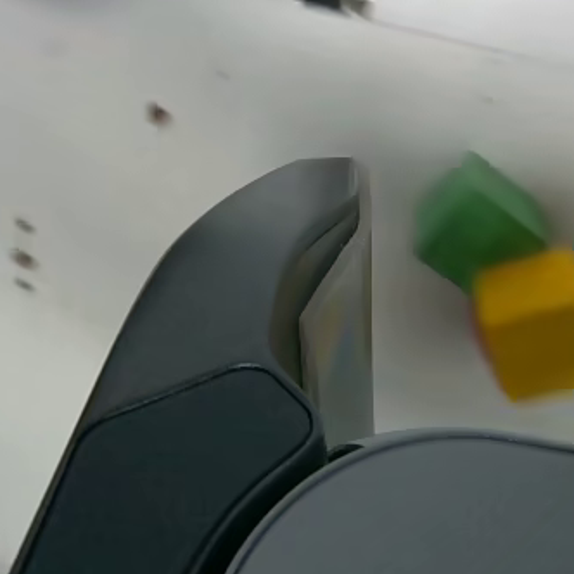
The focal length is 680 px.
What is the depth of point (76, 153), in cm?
31.3
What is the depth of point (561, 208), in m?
0.301
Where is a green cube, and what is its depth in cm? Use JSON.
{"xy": [476, 220], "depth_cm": 26.8}
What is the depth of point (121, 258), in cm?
33.8
